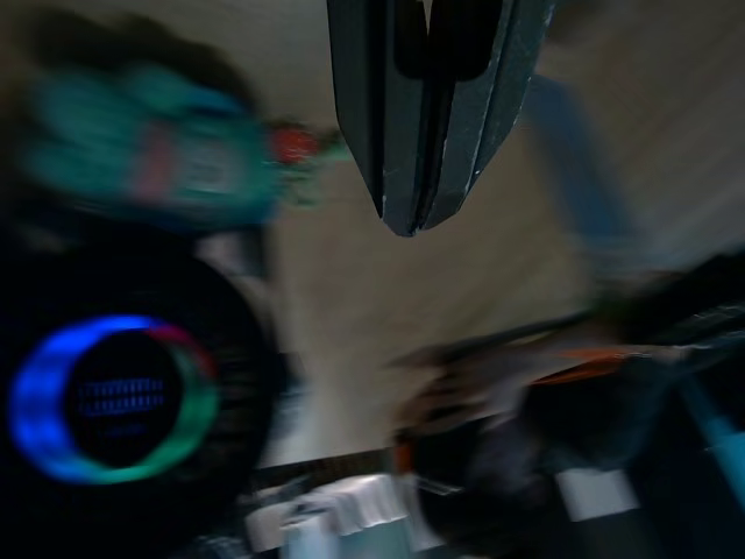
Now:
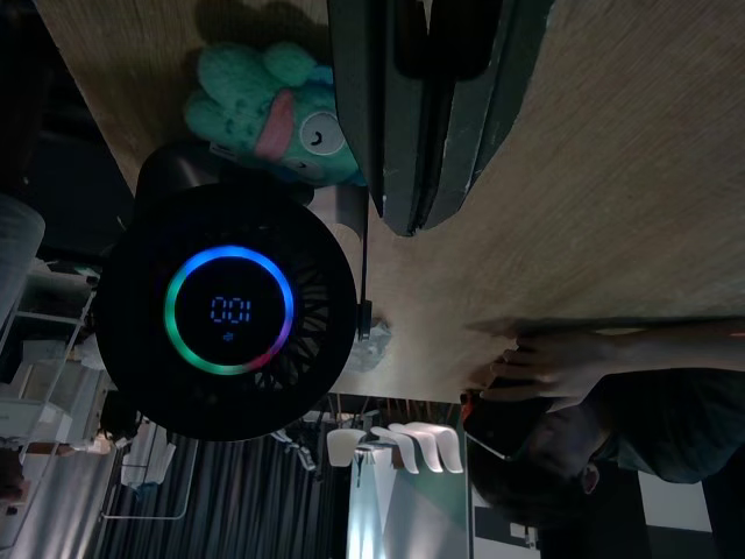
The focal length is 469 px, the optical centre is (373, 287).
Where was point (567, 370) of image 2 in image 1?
[494, 387]
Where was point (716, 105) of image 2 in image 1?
[591, 102]
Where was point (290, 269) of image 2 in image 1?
[199, 335]
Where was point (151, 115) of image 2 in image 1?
out of view
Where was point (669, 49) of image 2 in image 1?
[548, 49]
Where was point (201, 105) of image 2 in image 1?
[46, 149]
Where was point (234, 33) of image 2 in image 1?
[83, 59]
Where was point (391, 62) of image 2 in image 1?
on the gripper
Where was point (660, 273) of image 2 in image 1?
[560, 273]
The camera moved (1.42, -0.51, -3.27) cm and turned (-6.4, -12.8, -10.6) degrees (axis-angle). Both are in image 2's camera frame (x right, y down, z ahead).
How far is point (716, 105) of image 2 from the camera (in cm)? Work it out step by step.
Same point in image 1: (591, 102)
Lens distortion: small
Corrected for the turn = (591, 102) rotated by (6.4, 12.8, 10.6) degrees = (798, 67)
Disparity in x = 798 - 716 = 82 px
Pixels from centre = 798 - 373 = 425 px
Depth = (focal length · move right - pixels from centre · move ahead) / disparity = (469 · 1.42 - 425 · (-3.27)) / 82 = (665.98 - (-1389.75)) / 82 = 2055.73 / 82 = 25.1 cm
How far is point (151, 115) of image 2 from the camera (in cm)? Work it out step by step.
Same point in image 1: out of view, so can't triangulate
Estimated depth ≈ 28.3 cm
